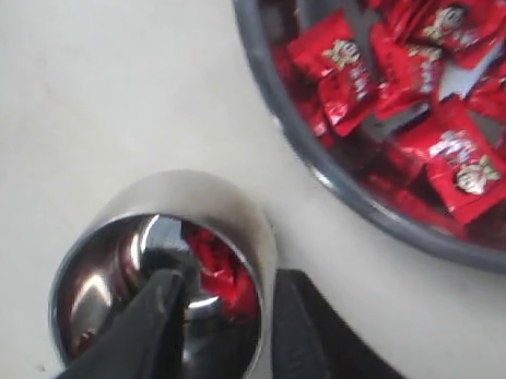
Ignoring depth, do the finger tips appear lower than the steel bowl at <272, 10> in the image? Yes
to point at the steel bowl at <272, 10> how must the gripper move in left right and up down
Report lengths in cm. Right 1.6 cm and up 5.6 cm
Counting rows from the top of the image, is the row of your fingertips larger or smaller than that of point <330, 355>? Smaller
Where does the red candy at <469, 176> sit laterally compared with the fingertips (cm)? Right 9.3 cm
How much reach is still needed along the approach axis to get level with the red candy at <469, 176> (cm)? Around 9.2 cm
